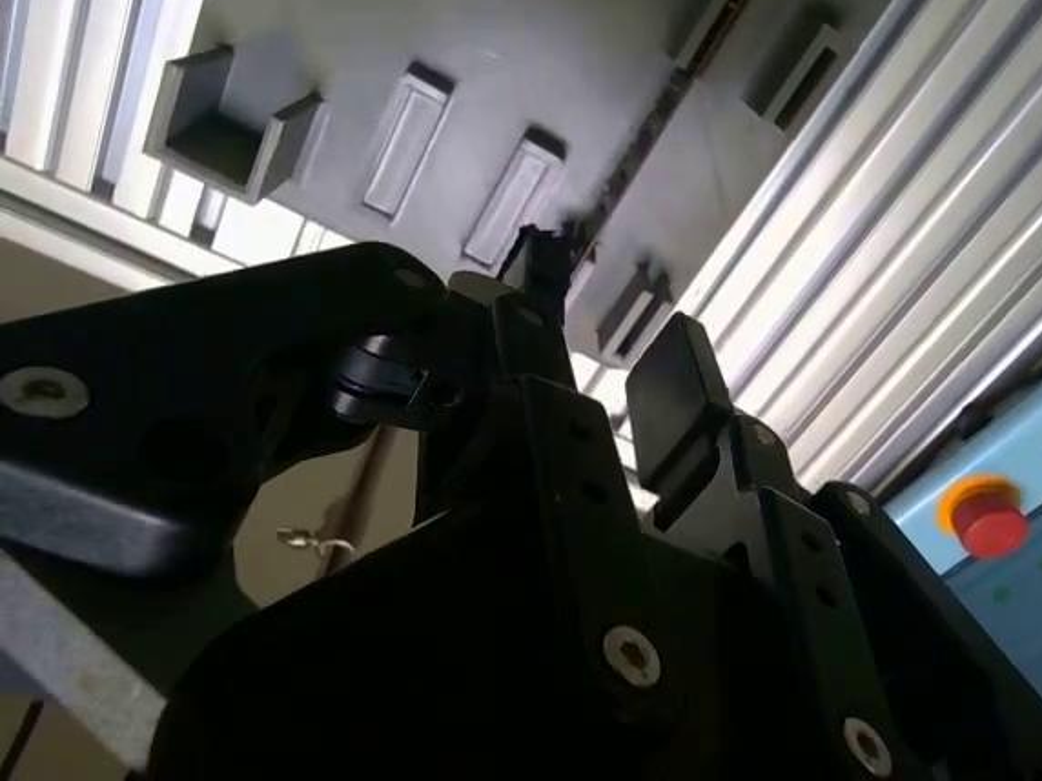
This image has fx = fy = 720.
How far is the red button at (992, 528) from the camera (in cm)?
31.6
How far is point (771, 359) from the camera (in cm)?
32.8
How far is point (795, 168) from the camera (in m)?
0.285
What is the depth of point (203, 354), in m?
0.077
